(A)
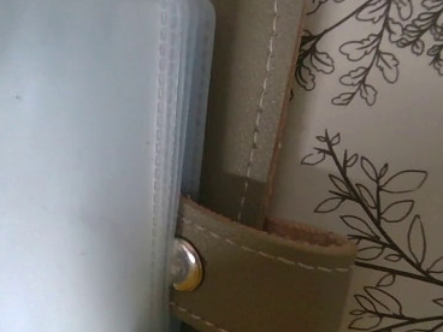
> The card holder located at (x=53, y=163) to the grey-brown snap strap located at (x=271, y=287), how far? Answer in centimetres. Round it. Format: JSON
{"estimate_cm": 5}
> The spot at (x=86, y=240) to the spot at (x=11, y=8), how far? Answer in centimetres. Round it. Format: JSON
{"estimate_cm": 4}
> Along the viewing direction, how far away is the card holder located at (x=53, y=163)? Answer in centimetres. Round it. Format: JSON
{"estimate_cm": 8}
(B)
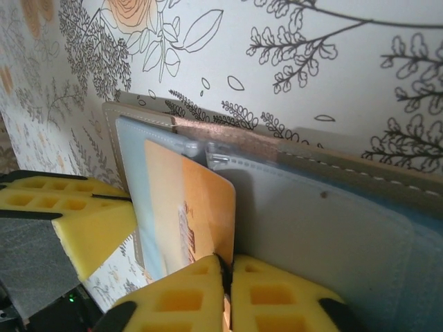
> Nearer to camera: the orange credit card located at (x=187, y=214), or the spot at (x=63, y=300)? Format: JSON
{"estimate": "orange credit card located at (x=187, y=214)"}
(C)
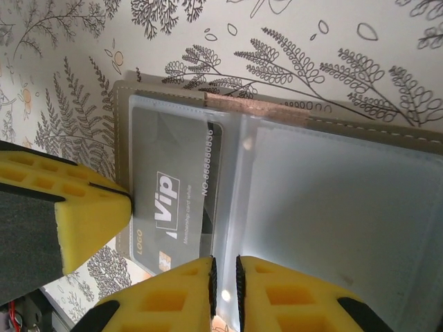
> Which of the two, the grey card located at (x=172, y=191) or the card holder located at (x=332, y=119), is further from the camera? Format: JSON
{"estimate": "grey card"}
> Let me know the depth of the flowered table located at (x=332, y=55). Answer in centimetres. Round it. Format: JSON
{"estimate_cm": 9}
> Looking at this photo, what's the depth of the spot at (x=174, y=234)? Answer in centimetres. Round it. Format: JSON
{"estimate_cm": 13}
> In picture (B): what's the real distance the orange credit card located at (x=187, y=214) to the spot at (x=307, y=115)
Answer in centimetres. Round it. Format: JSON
{"estimate_cm": 6}
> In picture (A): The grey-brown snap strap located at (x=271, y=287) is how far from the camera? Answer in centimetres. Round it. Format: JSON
{"estimate_cm": 7}
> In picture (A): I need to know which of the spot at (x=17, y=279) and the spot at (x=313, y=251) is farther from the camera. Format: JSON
{"estimate": "spot at (x=17, y=279)"}
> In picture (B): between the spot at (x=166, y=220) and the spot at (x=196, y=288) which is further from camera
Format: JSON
{"estimate": "spot at (x=166, y=220)"}
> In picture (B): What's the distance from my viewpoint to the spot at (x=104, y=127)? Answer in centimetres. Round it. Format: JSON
{"estimate_cm": 16}
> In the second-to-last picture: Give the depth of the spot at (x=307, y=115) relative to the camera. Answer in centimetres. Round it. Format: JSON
{"estimate_cm": 7}
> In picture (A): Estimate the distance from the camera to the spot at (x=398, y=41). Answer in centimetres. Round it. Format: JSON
{"estimate_cm": 7}
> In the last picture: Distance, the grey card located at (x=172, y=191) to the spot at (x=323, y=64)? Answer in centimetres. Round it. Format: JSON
{"estimate_cm": 8}
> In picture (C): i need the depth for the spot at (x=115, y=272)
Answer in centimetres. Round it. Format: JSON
{"estimate_cm": 19}
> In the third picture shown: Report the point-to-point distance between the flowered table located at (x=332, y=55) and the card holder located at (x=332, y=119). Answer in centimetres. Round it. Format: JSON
{"estimate_cm": 2}
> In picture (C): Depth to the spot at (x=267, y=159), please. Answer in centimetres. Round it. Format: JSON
{"estimate_cm": 10}
